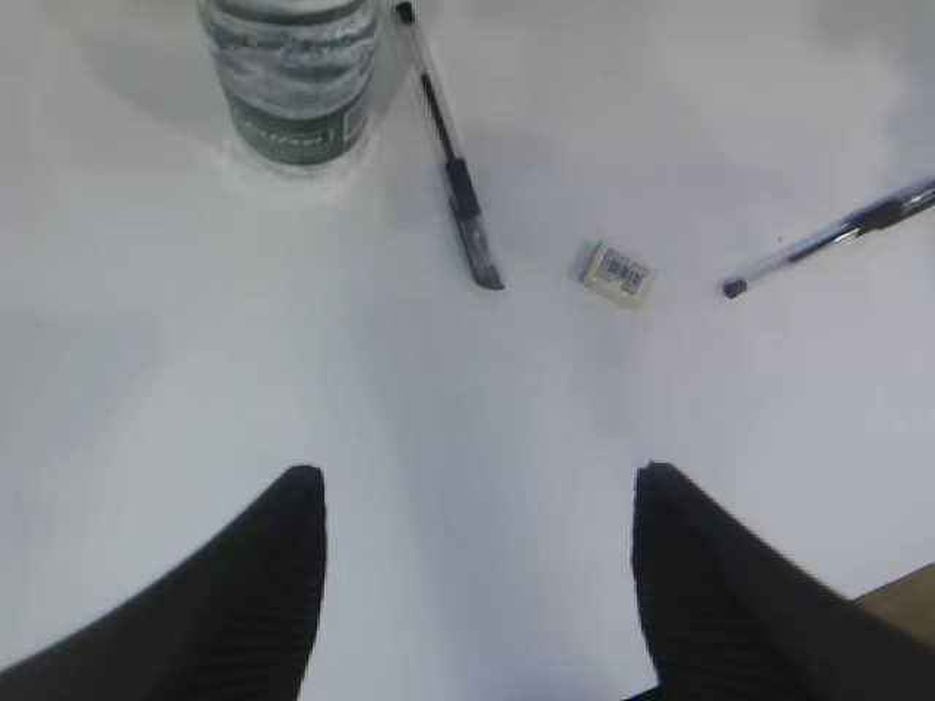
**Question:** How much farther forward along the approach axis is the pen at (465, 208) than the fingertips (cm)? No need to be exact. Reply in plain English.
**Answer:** Moving straight along its axis, the tool tip reaches the level of the pen at (465, 208) after 24 centimetres.

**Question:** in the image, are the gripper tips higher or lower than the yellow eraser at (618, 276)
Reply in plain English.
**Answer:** The gripper tips are lower in the image.

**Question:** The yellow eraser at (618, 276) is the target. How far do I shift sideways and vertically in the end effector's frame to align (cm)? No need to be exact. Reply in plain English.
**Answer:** To center the yellow eraser at (618, 276) on the tool axis, the gripper moves 7 centimetres to the right and 3 centimetres down.

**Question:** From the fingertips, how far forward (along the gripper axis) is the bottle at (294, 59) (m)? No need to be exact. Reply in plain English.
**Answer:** The forward offset of the bottle at (294, 59) from the gripper's fingertips along the approach axis is 0.14 metres.

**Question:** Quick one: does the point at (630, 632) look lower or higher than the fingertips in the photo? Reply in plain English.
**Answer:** The point at (630, 632) is lower in the photo.

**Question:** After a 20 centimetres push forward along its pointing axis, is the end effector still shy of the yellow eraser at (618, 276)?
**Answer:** yes

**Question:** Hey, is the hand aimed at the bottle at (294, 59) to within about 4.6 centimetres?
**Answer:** no

